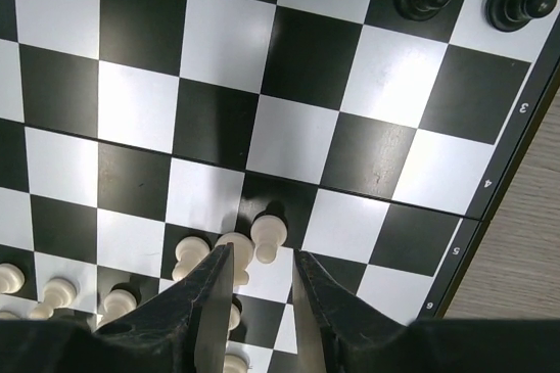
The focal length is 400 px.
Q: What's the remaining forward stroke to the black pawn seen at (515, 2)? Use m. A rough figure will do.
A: 0.05 m
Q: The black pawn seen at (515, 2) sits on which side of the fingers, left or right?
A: Right
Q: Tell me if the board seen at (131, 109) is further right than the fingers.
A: No
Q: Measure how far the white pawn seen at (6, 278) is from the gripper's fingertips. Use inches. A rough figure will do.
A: 5 in
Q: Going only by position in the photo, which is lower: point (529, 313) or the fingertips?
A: Point (529, 313)
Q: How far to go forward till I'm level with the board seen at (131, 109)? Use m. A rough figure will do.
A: 0.05 m
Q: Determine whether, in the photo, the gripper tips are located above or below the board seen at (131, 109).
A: Below
